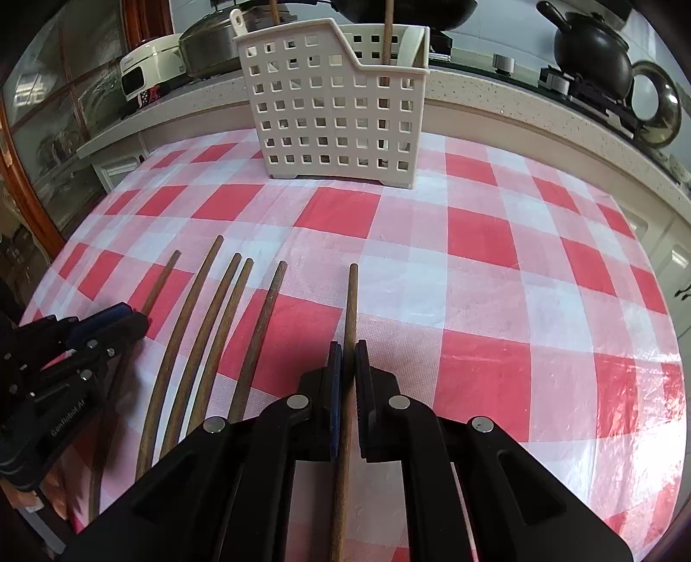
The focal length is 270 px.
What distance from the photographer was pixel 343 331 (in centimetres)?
13.9

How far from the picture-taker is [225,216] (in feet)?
0.69

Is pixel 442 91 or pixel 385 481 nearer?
pixel 385 481

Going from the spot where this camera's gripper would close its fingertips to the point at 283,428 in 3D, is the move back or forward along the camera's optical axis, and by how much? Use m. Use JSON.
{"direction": "back", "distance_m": 0.063}

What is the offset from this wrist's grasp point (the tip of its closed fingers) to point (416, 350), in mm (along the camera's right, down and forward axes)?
(34, -4, 2)

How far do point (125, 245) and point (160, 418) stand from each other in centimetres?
19.4

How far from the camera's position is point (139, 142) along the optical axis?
405 millimetres

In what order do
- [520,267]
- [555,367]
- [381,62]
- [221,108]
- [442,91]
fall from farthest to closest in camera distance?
1. [221,108]
2. [442,91]
3. [381,62]
4. [520,267]
5. [555,367]

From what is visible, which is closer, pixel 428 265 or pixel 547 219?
pixel 428 265

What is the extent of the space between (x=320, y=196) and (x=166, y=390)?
0.603ft

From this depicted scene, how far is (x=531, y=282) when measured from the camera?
0.15 metres

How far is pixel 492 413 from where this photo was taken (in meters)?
0.11

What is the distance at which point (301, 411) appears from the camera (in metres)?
0.07

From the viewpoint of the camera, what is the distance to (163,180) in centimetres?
28.1

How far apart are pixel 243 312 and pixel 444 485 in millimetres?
136

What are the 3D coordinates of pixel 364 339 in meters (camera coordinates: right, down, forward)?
(0.009, 0.027, 0.136)

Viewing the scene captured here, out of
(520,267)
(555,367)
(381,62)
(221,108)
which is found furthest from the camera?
(221,108)

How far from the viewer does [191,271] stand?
0.564ft

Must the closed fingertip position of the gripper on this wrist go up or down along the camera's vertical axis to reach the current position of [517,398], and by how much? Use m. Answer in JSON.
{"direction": "down", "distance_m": 0.022}

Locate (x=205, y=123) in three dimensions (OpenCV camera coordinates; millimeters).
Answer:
(-247, -282, 352)

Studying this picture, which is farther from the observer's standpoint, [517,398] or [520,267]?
[520,267]

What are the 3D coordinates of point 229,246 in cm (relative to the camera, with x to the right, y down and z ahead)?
(-8.8, -2.9, 18.4)

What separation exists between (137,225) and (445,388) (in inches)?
12.66

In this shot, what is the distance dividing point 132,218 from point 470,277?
0.35 m

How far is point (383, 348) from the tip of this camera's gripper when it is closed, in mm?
18

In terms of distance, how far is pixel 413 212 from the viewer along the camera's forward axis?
0.20 meters

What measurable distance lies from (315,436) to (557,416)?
130 millimetres
